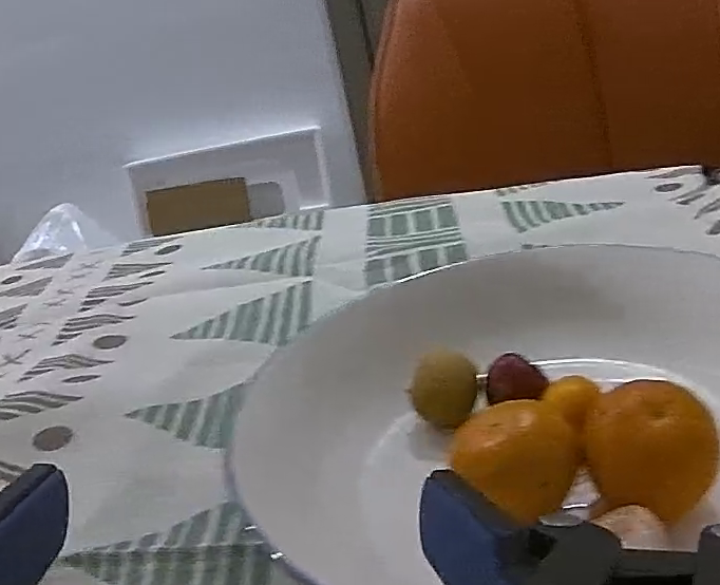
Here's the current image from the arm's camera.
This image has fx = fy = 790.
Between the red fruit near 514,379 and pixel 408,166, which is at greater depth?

Pixel 408,166.

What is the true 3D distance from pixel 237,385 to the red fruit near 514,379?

131 mm.

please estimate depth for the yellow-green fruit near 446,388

274 mm.

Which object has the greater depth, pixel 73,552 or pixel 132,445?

Pixel 132,445.

